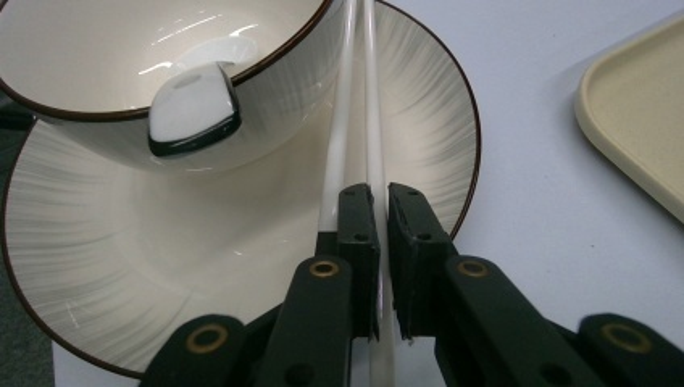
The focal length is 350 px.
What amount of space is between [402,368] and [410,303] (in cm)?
5.1

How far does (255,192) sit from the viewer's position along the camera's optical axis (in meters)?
0.150

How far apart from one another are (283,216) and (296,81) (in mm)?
59

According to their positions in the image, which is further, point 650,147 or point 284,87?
point 650,147

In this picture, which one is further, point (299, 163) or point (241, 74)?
point (299, 163)

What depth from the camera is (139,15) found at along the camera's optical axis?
146mm

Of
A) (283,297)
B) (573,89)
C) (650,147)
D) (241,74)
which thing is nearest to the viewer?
(241,74)

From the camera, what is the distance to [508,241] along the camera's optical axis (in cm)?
13.5

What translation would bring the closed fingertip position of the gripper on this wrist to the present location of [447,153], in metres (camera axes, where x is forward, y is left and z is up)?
(0.021, -0.031, 0.023)

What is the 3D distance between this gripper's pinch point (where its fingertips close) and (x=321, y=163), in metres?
0.048

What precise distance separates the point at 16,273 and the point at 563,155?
21.3cm

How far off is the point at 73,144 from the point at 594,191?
8.86 inches

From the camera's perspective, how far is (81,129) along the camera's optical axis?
94mm

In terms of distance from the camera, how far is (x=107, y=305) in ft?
0.401

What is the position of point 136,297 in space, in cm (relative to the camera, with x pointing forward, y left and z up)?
(12.7, 7.5, -3.8)

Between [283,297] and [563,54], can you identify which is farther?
[563,54]

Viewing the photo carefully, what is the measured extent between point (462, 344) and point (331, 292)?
0.026 metres

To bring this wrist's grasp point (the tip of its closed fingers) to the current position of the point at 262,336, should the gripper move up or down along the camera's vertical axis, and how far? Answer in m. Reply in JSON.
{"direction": "down", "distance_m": 0.018}

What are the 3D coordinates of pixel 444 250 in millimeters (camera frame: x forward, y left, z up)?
(75, -22, -12)

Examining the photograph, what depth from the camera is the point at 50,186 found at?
0.144m

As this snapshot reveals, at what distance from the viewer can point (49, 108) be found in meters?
0.091

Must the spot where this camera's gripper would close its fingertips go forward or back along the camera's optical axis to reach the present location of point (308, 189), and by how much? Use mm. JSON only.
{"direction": "forward", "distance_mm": 35}

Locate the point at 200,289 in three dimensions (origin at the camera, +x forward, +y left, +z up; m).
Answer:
(0.131, 0.053, -0.036)

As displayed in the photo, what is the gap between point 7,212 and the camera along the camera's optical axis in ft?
0.423

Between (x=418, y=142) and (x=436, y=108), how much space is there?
0.62 inches

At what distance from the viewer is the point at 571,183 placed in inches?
5.68

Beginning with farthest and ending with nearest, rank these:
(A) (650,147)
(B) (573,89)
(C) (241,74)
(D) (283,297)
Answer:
1. (B) (573,89)
2. (A) (650,147)
3. (D) (283,297)
4. (C) (241,74)
